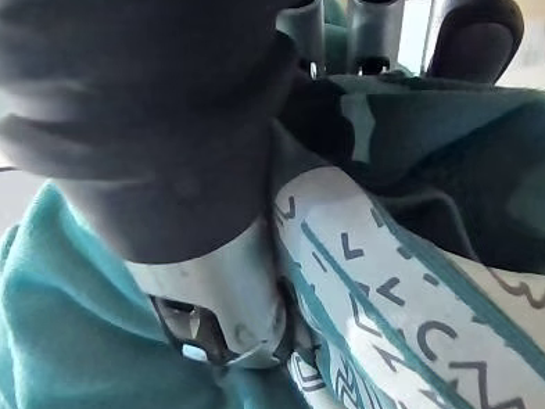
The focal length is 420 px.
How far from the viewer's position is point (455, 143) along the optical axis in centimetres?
8.2

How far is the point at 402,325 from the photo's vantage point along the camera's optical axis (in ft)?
0.21

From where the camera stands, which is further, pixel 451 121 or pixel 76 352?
pixel 76 352

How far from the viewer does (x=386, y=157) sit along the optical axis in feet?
0.27

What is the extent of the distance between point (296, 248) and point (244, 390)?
4.4 centimetres

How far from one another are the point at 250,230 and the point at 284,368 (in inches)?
1.60

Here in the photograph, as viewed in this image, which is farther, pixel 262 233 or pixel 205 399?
pixel 205 399

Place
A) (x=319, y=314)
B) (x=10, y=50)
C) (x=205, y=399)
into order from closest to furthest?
(x=10, y=50) → (x=319, y=314) → (x=205, y=399)

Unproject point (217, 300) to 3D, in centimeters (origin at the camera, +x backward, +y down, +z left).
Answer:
(-7.5, 1.6, 0.9)

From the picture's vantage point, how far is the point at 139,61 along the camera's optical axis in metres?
0.05

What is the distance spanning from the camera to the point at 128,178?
2.47 inches

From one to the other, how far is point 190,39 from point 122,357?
3.28 inches

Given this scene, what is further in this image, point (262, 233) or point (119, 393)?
point (119, 393)

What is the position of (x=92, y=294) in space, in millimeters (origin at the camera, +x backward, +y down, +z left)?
(-103, 20, 41)

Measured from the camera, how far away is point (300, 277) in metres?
0.07

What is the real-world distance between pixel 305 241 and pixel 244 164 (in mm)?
16

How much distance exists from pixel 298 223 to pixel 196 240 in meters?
0.02

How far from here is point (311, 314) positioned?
2.77 inches

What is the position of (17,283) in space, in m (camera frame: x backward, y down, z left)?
(-0.112, 0.019, 0.062)

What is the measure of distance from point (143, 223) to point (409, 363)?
0.154ft

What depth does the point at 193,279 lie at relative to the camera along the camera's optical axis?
74 mm

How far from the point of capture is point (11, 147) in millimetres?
59

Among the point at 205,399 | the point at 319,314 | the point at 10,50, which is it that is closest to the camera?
the point at 10,50
